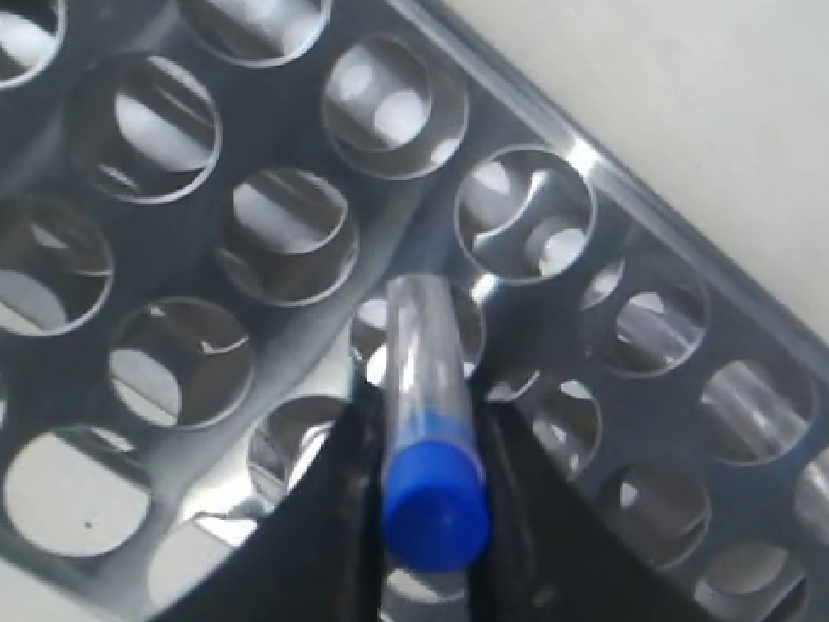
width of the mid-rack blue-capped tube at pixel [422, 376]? 11 mm
